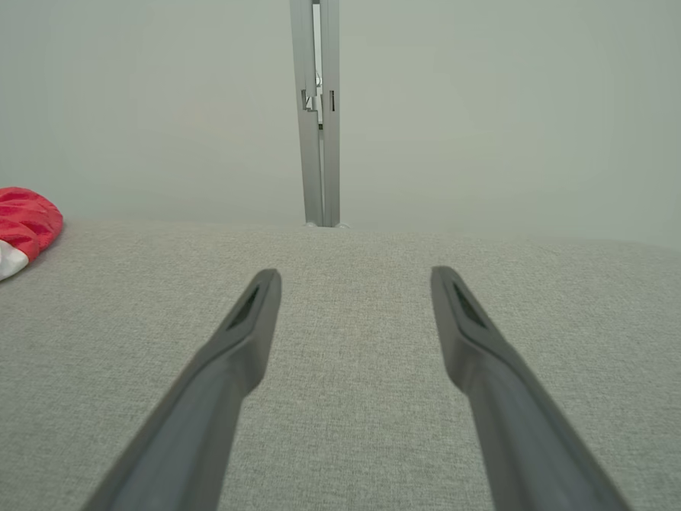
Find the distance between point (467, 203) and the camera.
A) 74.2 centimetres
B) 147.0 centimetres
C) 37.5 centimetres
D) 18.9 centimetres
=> A
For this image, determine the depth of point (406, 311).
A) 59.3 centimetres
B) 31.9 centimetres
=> B
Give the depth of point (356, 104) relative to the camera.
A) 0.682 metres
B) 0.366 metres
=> A
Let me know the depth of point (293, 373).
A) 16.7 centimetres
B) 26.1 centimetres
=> B
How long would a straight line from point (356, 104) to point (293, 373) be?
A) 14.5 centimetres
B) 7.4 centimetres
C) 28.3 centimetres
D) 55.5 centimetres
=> D
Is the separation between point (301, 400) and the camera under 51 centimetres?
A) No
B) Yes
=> B
